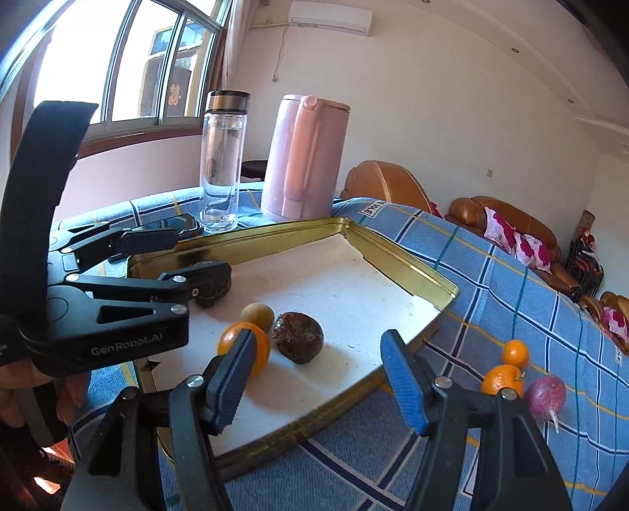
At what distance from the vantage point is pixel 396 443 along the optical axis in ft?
0.43

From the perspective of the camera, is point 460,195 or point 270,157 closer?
point 270,157

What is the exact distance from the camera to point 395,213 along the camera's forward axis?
0.42 metres

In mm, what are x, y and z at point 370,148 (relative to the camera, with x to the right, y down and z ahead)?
(531, -1221, 2158)

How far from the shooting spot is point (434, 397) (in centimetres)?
6.9

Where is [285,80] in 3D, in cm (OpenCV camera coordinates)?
(-31.2, -186.7, 181.0)

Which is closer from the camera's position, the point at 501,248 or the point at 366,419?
the point at 366,419

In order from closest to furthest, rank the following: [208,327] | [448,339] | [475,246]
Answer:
[208,327] → [448,339] → [475,246]

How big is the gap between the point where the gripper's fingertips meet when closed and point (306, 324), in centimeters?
5.0

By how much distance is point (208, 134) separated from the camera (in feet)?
0.90

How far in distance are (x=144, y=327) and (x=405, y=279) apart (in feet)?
0.89

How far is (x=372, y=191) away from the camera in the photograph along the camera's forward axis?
4.513 feet

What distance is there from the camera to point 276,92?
1881 millimetres

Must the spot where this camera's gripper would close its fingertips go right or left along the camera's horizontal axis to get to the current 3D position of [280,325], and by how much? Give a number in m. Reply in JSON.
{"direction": "left", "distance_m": 0.028}

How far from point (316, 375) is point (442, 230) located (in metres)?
0.34

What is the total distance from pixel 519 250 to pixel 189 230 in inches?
103.16

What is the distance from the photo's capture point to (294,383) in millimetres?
159

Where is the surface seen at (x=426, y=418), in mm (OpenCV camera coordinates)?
(35, 47, 61)

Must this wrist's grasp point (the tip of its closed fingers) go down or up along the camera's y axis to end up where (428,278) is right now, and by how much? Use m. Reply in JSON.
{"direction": "up", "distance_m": 0.028}

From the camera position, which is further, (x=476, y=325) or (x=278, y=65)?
(x=278, y=65)

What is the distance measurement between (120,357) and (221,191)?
0.984ft

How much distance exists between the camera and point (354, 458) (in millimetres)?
120

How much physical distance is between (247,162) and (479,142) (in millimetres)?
2447

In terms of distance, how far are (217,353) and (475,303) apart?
315 mm

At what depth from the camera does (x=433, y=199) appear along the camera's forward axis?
2352 millimetres

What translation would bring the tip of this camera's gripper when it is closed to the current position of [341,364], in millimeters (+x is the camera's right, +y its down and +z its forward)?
(18, 39, 53)

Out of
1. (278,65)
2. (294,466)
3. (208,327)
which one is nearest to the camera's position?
(294,466)
